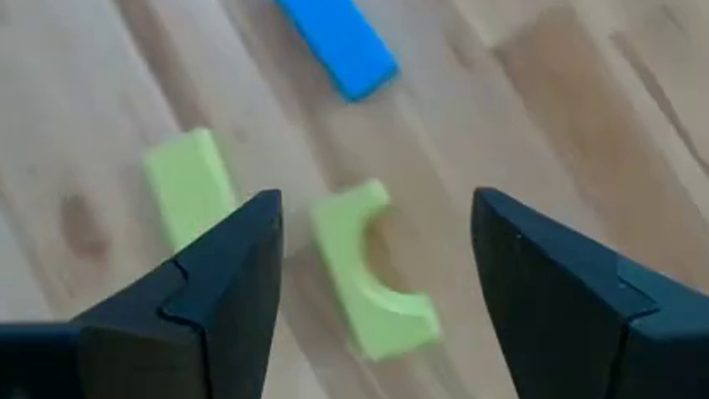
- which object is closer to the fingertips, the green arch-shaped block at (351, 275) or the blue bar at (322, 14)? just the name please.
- The green arch-shaped block
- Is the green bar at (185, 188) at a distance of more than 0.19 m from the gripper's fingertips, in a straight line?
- No
